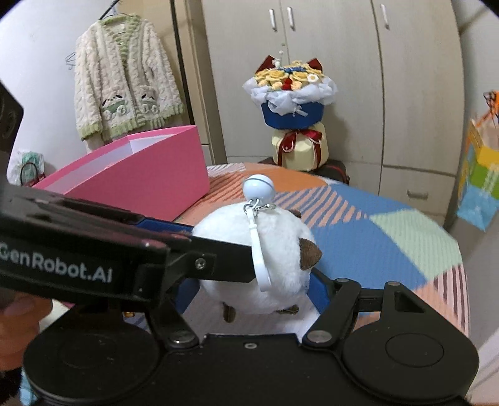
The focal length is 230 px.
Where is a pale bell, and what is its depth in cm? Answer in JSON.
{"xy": [258, 187], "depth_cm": 12.7}
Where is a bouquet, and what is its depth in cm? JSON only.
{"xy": [292, 94], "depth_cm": 56.1}
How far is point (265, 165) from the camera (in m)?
0.496
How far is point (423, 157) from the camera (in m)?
0.687
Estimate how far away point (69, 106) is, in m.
1.064
